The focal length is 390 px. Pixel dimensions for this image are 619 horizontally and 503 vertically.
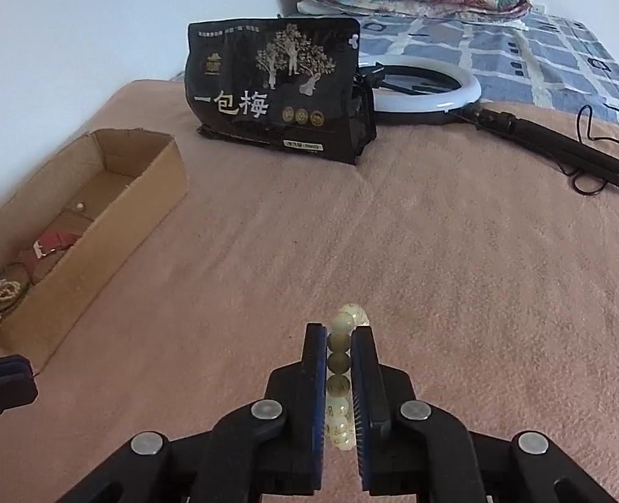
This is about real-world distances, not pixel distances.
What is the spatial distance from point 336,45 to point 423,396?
0.317 m

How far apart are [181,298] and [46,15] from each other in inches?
22.22

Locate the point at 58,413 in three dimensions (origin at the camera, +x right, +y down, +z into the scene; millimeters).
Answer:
(-193, 125, 230)

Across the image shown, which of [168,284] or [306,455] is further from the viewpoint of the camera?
[168,284]

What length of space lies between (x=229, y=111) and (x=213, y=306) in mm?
254

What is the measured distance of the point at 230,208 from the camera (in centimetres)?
36.8

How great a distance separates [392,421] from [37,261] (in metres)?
0.413

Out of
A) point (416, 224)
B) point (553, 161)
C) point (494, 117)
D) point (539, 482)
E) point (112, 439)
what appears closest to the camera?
point (539, 482)

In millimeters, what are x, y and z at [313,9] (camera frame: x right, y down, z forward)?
(4, -734, 1006)

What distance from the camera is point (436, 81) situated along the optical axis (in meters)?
0.542

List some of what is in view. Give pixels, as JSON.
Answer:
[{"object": "pale green bead bracelet", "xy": [344, 363]}, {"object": "ring light", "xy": [429, 91]}]

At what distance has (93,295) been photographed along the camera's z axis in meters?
0.303

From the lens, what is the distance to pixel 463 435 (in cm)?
7.0

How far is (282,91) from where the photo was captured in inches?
15.49

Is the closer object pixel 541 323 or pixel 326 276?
pixel 541 323

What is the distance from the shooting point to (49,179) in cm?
38.0

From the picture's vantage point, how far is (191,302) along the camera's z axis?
0.291 m

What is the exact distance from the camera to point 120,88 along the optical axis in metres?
0.651
